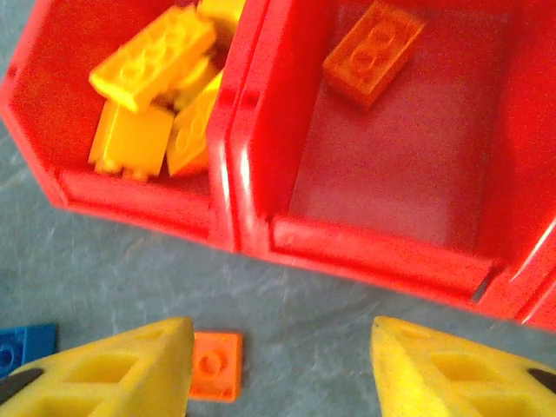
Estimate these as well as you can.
- Aligning with the yellow brick @ column 143, row 67. Lateral correction? Vertical correction? Use a full sentence.
- For a straight-on approach to the yellow brick @ column 143, row 67, shift the end effector 0.072 m left and 0.060 m up.
- how much to nudge the hand left or right for the orange brick @ column 363, row 64
Use a full sentence.
- In the left-right direction, the orange brick @ column 363, row 64 is displaced from the claw by 0.045 m right.
- How much up-down offset separates the orange brick @ column 363, row 64 from the TCP's approach line in the tool frame? Use a full sentence.
- Looking through the wrist camera, the vertical separation between the gripper's forward line and the orange brick @ column 363, row 64 is 0.061 m up.
- The orange brick @ column 363, row 64: still ahead of the fingertips after they advance 0.07 m in the direction they face?
- Yep
